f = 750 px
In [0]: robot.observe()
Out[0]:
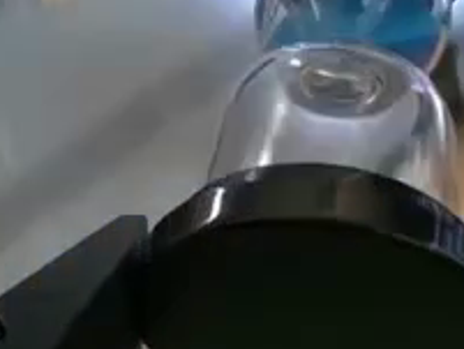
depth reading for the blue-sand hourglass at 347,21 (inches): 5.0
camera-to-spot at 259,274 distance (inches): 3.2
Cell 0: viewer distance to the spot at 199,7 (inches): 97.0
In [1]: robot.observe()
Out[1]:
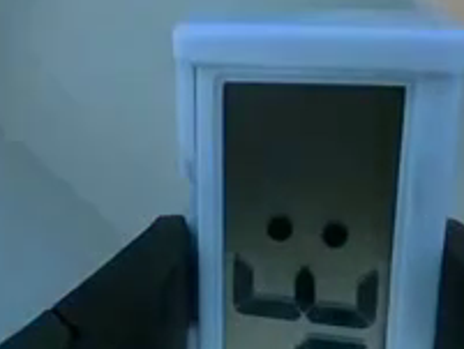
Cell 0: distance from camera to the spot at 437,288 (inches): 3.2
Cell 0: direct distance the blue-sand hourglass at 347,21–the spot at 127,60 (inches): 88.8
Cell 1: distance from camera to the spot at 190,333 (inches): 4.0
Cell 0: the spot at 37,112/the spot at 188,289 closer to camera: spot at 188,289
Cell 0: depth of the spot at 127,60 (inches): 91.7
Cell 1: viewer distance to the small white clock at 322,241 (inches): 3.8
